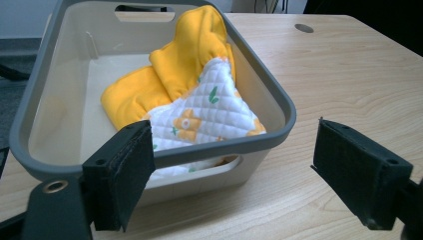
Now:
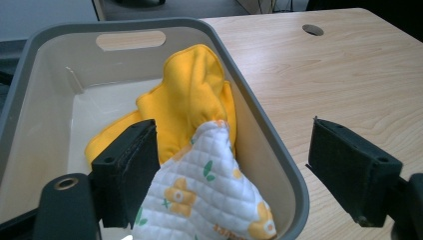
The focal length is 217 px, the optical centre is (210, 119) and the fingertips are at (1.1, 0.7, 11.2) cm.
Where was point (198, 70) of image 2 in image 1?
[206, 21]
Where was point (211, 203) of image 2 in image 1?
[215, 121]
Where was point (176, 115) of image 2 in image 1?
[184, 64]
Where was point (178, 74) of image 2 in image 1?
[188, 27]
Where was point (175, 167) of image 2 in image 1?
[183, 103]
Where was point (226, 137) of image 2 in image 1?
[229, 70]
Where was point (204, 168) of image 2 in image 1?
[209, 95]
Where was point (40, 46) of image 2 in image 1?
[67, 7]
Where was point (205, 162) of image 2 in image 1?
[211, 89]
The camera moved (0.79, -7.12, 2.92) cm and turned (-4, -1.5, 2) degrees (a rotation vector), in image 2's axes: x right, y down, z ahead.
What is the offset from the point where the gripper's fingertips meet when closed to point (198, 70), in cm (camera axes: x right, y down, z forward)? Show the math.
In image 1: (206, 21)
Lens distortion: small
Corrected for the turn = (206, 21) rotated by (4, 1.5, -2) degrees = (208, 2)
Parallax in y = 2 − 70 = -68 px
Pixels from centre = 2 − 119 = -117 px
Depth = (focal length × move down − pixels from centre × move ahead) / parallax = (217 × (-7.12) − (-117) × 2.92) / (-68) = (-1545.04 − (-341.64)) / (-68) = -1203.4 / (-68) = 17.7 cm
Right of the camera = (x − centre x) × depth / focal length = (198 − 210) × 17.7 / 217 = -1.0 cm
Down from the camera = (y − centre y) × depth / focal length = (70 − 119) × 17.7 / 217 = -4.0 cm
Offset = (right, down, depth) − fingertips = (-1.0, -4.0, 17.7) − (1.1, 0.7, 11.2) = (-2.1, -4.7, 6.5) cm
Between the fingers? no
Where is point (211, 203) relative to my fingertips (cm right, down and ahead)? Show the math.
In image 1: (215, 121)
Lens distortion: small
Corrected for the turn = (215, 121) rotated by (4, 1.5, -2) degrees = (221, 106)
Parallax in y = 106 − 203 = -97 px
Pixels from centre = 106 − 119 = -13 px
Depth = (focal length × move down − pixels from centre × move ahead) / parallax = (217 × (-7.12) − (-13) × 2.92) / (-97) = (-1545.04 − (-37.96)) / (-97) = -1507.08 / (-97) = 15.5 cm
Right of the camera = (x − centre x) × depth / focal length = (211 − 210) × 15.5 / 217 = 0.1 cm
Down from the camera = (y − centre y) × depth / focal length = (203 − 119) × 15.5 / 217 = 6.0 cm
Offset = (right, down, depth) − fingertips = (0.1, 6.0, 15.5) − (1.1, 0.7, 11.2) = (-1.0, 5.3, 4.3) cm
Between the fingers? no
